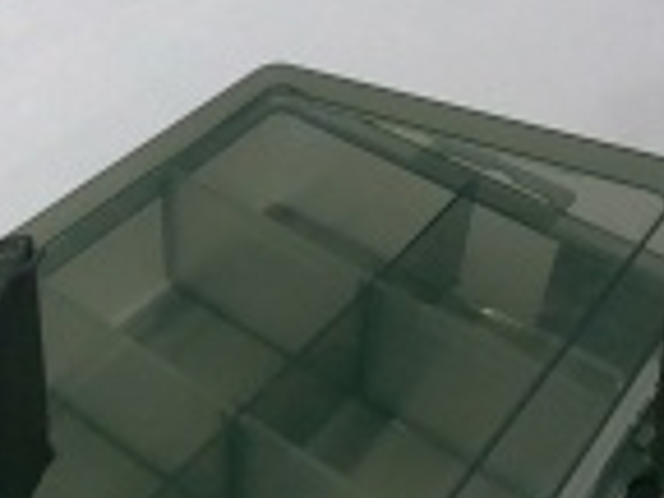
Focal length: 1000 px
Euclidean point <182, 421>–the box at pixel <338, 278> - 0.050 metres
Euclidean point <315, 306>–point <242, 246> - 0.024 metres
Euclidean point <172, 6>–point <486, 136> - 0.191 metres
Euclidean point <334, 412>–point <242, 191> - 0.070 metres
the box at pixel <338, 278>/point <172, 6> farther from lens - point <172, 6>
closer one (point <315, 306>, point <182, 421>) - point <182, 421>
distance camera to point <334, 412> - 0.244 metres
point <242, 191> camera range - 0.278 metres
